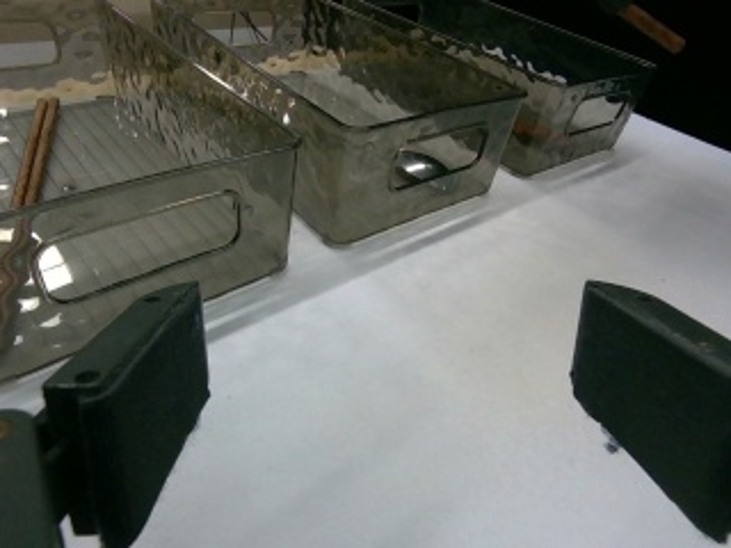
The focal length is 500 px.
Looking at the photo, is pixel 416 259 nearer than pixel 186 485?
No

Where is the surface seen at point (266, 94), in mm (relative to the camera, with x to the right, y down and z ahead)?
(-59, -105, 289)

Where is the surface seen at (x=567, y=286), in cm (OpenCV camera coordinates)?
(12.2, 0.8, 30.3)

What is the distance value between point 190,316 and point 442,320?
0.612 ft

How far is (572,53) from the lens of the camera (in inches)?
18.93

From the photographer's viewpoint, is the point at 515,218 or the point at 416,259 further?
the point at 515,218

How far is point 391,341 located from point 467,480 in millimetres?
75

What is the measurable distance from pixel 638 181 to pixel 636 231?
0.091 metres

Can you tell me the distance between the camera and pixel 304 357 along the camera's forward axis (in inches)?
9.03

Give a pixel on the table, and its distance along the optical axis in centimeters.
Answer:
[462, 343], 25.3 centimeters

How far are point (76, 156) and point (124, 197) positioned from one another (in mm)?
187

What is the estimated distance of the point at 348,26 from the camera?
17.33 inches

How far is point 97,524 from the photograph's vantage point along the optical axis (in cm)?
6.6

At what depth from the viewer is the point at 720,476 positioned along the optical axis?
7.0 centimetres

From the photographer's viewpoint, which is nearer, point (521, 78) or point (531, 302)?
point (531, 302)

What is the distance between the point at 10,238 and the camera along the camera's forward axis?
16.2 centimetres

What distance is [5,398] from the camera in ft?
0.616

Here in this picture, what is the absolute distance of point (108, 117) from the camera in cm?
37.2
